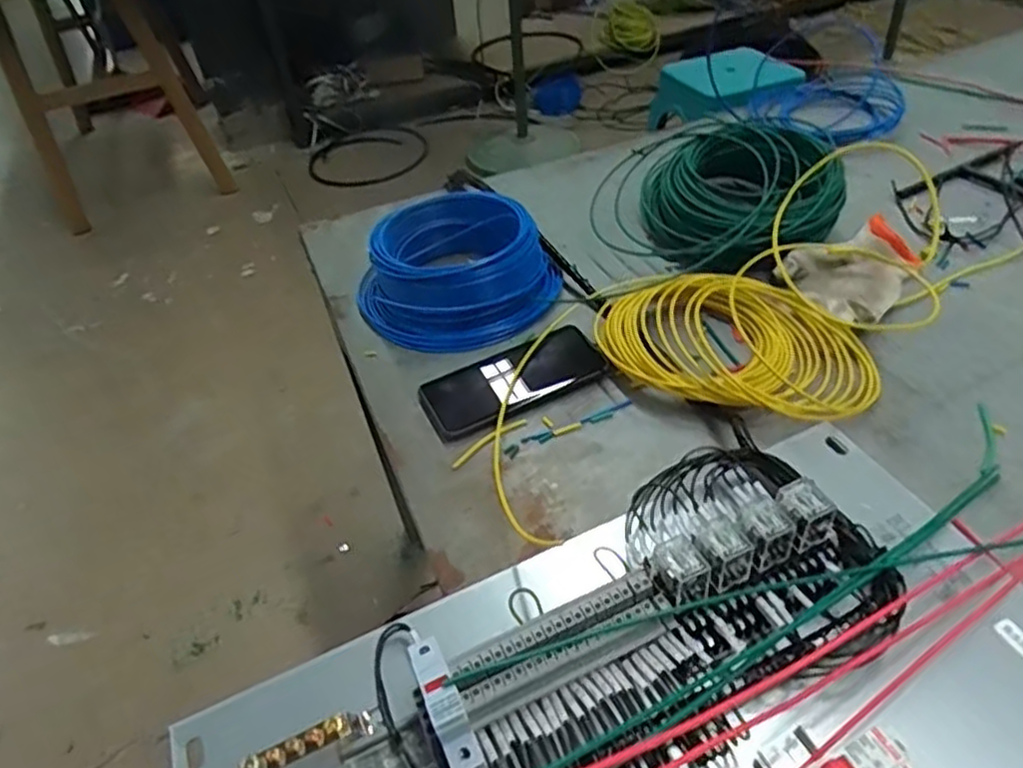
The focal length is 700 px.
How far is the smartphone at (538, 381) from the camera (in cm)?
63.6
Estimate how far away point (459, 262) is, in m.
0.68
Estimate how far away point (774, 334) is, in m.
0.59
